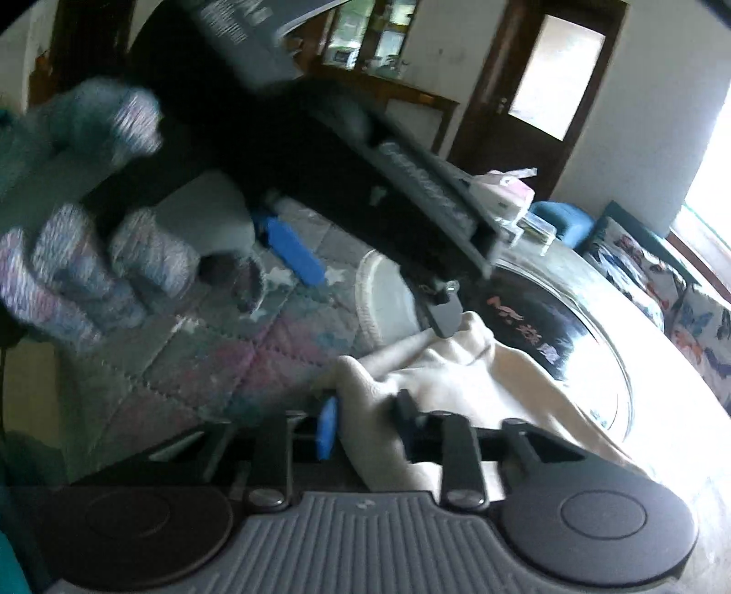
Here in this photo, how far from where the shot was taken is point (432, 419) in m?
0.097

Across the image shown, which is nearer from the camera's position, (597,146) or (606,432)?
(606,432)

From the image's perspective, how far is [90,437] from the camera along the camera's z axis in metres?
0.120

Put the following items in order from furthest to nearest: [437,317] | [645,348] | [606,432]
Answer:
[645,348] > [606,432] > [437,317]

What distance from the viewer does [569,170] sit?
1714mm

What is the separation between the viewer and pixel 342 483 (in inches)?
5.40

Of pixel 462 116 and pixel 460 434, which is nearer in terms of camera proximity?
pixel 460 434

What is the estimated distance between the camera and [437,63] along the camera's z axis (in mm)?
2098

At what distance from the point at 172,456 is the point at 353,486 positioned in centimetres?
8.9

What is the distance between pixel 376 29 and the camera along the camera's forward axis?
8.095 feet

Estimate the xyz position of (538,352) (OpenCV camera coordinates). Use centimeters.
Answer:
(15.5, 3.2, 27.6)

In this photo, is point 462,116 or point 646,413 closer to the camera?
point 646,413

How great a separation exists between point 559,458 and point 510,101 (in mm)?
2820

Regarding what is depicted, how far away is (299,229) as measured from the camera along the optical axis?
0.306m

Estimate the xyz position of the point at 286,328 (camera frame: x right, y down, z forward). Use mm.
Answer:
(-50, 8, 213)

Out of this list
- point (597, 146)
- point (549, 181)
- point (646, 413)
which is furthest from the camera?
point (549, 181)

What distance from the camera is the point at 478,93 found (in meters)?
2.011

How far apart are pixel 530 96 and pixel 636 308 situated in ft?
7.912

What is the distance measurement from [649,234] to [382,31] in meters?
2.964

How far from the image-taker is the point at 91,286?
0.069 meters

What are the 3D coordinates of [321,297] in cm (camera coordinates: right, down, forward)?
(-3.1, -1.3, 24.3)

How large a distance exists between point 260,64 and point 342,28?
188.09 inches
